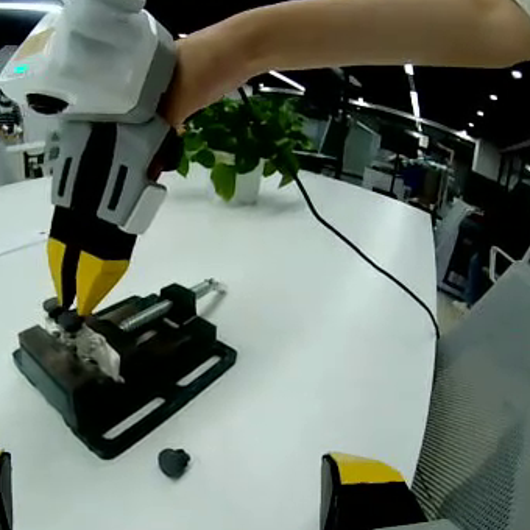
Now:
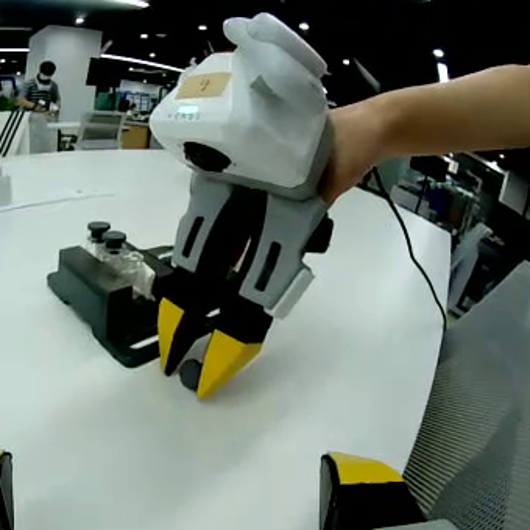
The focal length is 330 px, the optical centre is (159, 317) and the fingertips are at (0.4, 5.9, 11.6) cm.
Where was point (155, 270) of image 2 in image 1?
[118, 351]
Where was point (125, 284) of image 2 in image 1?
[89, 376]
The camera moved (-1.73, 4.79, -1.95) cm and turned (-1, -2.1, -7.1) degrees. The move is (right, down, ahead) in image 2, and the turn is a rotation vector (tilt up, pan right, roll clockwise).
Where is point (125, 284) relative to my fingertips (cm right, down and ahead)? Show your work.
Match in image 1: (89, 376)
Lens distortion: small
With the camera's turn undone = (89, 376) rotated by (1, 2.1, 7.1) degrees = (95, 361)
Disparity in y = 361 - 284 = 77 px
Pixels from centre = 361 - 317 = 44 px
Depth = (focal length · move down - pixels from centre · move ahead) / disparity = (330 · 4.79 - 44 · (-1.95)) / 77 = (1580.7 - (-85.8)) / 77 = 1666.5 / 77 = 21.6 cm
Right of the camera = (x - centre x) · depth / focal length = (125 - 159) · 21.6 / 330 = -2.2 cm
Down from the camera = (y - centre y) · depth / focal length = (284 - 317) · 21.6 / 330 = -2.2 cm
From the fingertips = (right, down, depth) - fingertips = (-2.2, -2.2, 21.6) - (0.4, 5.9, 11.6) = (-2.6, -8.1, 10.0) cm
Between the fingers? no
